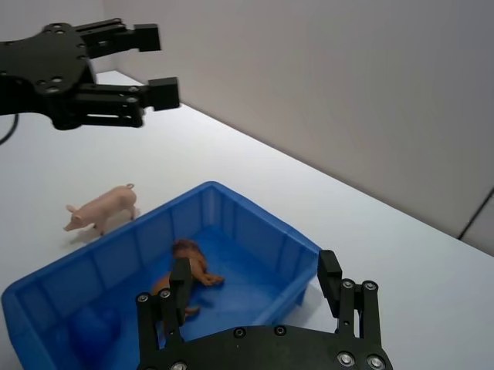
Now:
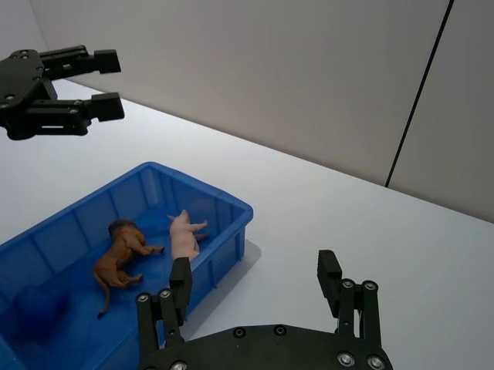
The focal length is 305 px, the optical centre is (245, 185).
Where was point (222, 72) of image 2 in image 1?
[290, 89]
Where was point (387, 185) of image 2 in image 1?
[460, 237]
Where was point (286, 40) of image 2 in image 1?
[371, 67]
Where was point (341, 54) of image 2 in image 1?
[435, 90]
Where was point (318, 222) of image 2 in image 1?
[385, 271]
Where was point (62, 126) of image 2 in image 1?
moved
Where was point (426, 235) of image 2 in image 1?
out of view
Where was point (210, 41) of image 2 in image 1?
[283, 56]
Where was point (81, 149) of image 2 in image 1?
[135, 150]
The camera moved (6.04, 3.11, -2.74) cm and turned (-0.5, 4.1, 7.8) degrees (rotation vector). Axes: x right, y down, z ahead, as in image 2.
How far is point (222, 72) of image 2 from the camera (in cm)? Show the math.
Same point in image 1: (290, 89)
Lens distortion: small
Without the rotation = (290, 89) rotated by (0.5, -4.1, -7.8) degrees = (255, 83)
Shift in x = 255 − 222 = 33 px
Pixels from centre = 255 − 245 = 10 px
Depth = (focal length × move right − pixels from centre × move ahead) / shift = (305 × 6.04 − 10 × (-2.74)) / 33 = (1842.2 − (-27.4)) / 33 = 1869.6 / 33 = 56.7 cm
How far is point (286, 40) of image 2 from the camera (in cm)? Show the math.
Same point in image 1: (371, 67)
Lens distortion: small
Without the rotation = (371, 67) rotated by (0.5, -4.1, -7.8) degrees = (330, 53)
Shift in x = 330 − 286 = 44 px
Pixels from centre = 330 − 245 = 85 px
Depth = (focal length × move right − pixels from centre × move ahead) / shift = (305 × 6.04 − 85 × (-2.74)) / 44 = (1842.2 − (-232.9)) / 44 = 2075.1 / 44 = 47.2 cm
